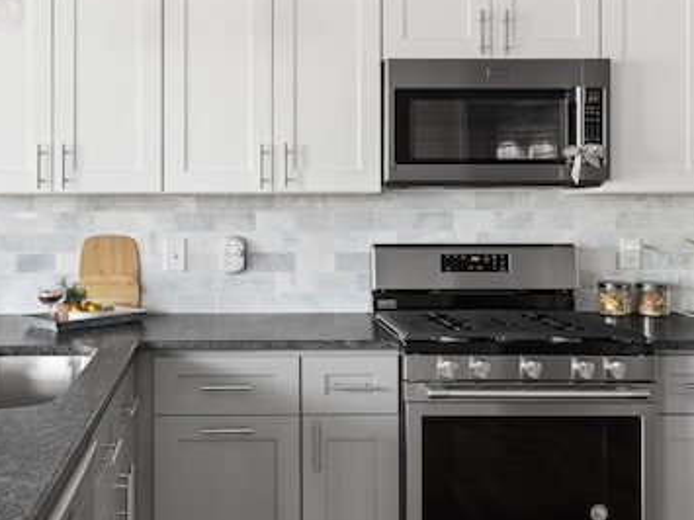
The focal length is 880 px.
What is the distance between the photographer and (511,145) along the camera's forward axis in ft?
9.98

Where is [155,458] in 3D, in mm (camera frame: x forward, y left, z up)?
(2679, 593, -614)

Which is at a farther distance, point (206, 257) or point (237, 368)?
point (206, 257)

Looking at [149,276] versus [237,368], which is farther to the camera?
[149,276]

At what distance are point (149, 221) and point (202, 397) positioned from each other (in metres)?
0.89

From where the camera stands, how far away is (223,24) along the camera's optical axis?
2.98 metres

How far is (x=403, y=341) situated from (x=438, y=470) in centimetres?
40

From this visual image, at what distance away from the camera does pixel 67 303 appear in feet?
9.72

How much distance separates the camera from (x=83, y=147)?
2.96m

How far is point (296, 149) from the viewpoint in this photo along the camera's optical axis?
3009mm

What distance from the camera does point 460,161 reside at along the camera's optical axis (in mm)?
3025

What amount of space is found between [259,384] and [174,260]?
0.80 meters

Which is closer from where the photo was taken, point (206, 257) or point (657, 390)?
point (657, 390)

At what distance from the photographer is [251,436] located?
8.83 ft

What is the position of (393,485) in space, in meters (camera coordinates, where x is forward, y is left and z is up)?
(2.71, -0.14, -0.70)

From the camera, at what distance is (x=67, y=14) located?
2.94 meters

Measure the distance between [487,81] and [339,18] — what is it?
0.55 metres

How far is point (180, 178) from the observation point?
298cm

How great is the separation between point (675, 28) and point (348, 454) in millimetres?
1832

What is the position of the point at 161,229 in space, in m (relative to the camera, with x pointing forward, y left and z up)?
(3.30, 0.71, 0.12)

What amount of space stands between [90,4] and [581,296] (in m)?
2.09
